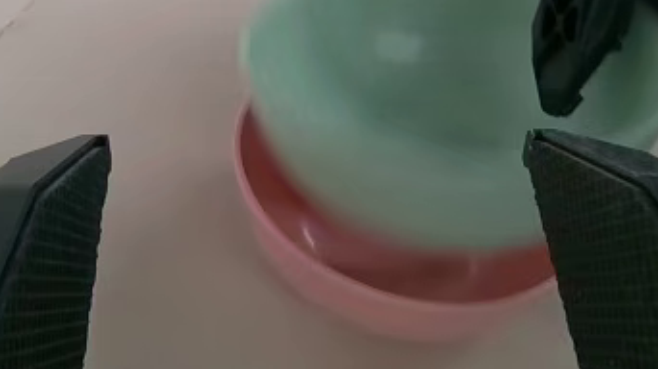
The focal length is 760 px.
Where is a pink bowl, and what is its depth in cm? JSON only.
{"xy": [376, 295], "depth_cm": 22.7}
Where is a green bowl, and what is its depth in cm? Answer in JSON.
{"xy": [389, 68], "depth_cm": 31.2}
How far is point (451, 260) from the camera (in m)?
0.276
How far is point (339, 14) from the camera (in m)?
0.304
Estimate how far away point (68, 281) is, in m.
0.083
